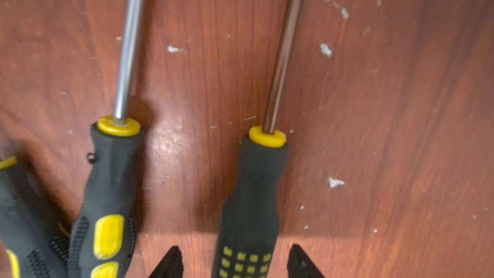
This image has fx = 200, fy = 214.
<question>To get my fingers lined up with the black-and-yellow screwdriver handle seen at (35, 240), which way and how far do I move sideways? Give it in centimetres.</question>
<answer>Left: 9.3 cm</answer>
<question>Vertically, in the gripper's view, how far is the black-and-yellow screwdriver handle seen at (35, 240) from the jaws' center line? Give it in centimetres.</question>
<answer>Up: 0.9 cm</answer>
